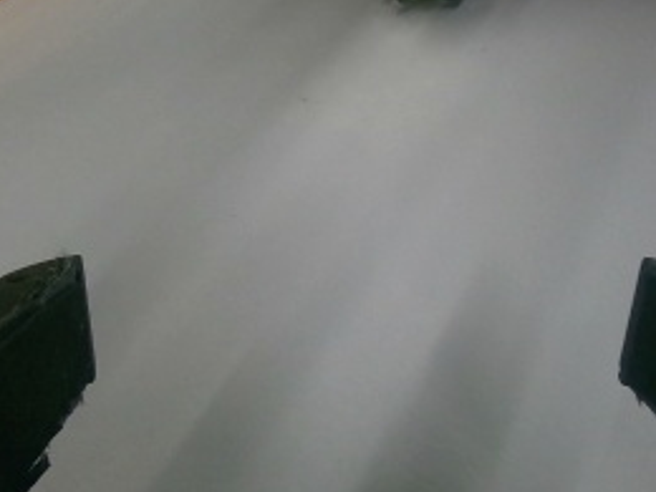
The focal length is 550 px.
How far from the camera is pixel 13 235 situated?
146 mm

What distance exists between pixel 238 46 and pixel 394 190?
81 millimetres

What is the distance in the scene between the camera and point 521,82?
197 millimetres

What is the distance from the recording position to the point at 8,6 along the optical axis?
19.6 cm

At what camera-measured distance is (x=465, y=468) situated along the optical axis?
0.126 metres

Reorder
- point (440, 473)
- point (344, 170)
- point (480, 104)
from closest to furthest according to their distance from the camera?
point (440, 473), point (344, 170), point (480, 104)

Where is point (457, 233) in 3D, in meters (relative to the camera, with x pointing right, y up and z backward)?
(0.037, 0.004, -0.160)

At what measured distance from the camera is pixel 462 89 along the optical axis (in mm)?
193

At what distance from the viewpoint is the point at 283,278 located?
0.483 feet

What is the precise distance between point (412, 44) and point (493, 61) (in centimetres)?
3.0

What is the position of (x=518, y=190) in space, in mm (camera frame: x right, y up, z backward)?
(59, 17, -171)

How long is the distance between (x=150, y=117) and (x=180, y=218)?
1.64 inches

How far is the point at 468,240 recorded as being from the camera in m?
0.159

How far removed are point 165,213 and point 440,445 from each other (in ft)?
0.313

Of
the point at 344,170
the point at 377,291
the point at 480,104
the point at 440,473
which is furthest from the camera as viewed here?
the point at 480,104

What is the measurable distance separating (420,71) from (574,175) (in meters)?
0.063

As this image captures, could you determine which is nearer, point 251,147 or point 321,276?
point 321,276

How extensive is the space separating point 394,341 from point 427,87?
97mm

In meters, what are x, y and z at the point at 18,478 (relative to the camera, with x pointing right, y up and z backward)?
(-0.037, -0.028, -0.063)

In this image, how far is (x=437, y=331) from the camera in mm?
143

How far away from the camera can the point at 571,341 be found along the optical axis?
14.5cm

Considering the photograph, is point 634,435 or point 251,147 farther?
point 251,147

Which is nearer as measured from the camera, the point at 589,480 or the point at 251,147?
the point at 589,480
